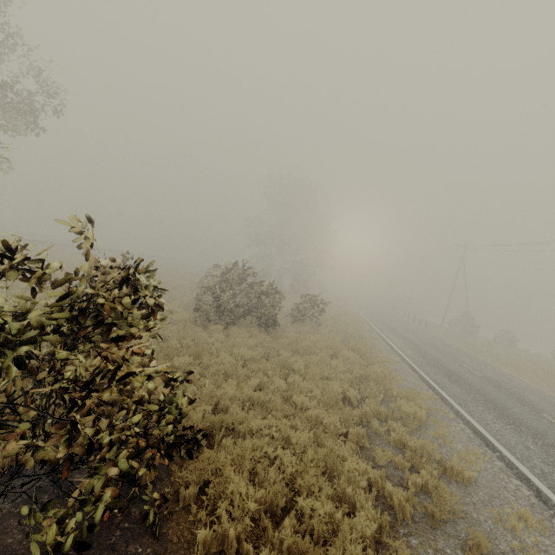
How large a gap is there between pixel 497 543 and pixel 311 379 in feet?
18.5

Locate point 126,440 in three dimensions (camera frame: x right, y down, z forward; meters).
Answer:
(-2.01, 2.17, 3.68)

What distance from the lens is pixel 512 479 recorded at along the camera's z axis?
632cm

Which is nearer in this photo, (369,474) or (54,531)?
(54,531)

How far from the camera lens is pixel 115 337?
8.68ft

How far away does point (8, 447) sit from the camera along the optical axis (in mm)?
2967

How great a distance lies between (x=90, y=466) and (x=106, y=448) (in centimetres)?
20

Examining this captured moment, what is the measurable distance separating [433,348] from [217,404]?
706 inches

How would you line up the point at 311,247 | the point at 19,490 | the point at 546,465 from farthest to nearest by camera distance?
the point at 311,247 → the point at 546,465 → the point at 19,490

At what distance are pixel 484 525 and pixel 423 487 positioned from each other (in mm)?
978

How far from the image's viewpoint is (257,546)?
386cm

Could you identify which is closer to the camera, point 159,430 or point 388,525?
point 159,430

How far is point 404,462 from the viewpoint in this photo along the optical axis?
591 cm

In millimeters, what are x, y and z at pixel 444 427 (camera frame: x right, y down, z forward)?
(4968, 4451, 8258)

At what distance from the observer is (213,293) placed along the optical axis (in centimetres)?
1456

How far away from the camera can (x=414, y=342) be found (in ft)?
68.4

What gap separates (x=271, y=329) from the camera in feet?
50.7

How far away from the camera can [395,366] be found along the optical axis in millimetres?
13820

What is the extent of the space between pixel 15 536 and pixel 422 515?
5958mm

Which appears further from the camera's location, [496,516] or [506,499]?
[506,499]

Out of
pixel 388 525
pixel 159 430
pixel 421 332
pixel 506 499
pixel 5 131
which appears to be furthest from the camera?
pixel 421 332

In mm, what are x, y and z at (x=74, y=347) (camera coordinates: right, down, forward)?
(-2516, 864, 3434)
